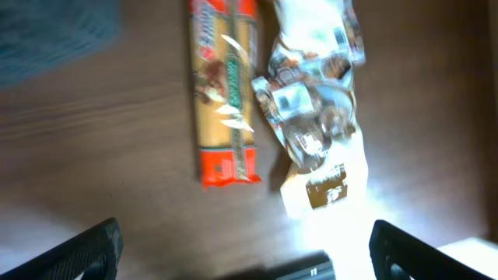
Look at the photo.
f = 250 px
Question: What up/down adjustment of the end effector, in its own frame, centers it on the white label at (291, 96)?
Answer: Down 2.6 centimetres

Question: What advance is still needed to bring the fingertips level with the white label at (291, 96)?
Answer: 29.3 centimetres

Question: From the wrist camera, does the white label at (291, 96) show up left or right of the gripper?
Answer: Right

